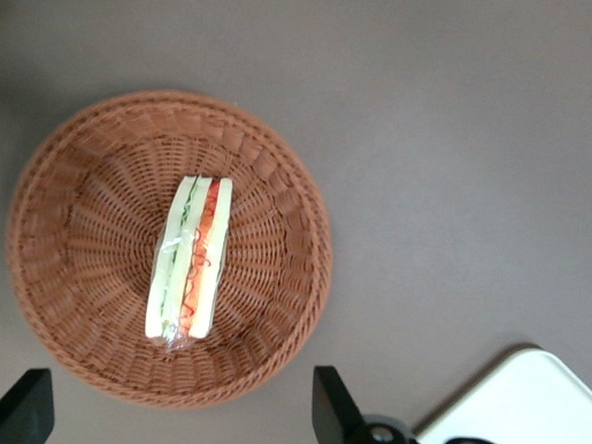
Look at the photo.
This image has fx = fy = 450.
Question: Is the width of the sandwich at (192, 262) above 24 mm? Answer in JSON.
Answer: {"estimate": true}

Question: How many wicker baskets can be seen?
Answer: Just one

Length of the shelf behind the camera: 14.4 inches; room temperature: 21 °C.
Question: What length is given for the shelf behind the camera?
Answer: 14.4 inches

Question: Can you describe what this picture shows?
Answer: A wrapped sandwich lies in a round brown wicker basket on a grey surface, with dark gripper parts at the bottom edge and part of a white object in the lower right corner.

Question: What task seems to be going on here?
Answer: It looks like a gripper is either putting a food item into a container or about to take it out.

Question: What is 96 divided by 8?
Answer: 96 divided by 8 is 12.

